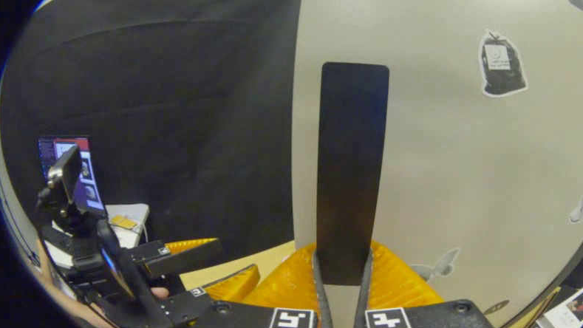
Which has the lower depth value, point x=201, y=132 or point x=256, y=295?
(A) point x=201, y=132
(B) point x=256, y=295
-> B
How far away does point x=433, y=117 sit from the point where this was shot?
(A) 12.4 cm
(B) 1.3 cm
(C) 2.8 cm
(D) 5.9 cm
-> A
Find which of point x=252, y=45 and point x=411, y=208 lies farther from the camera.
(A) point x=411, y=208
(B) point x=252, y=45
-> B
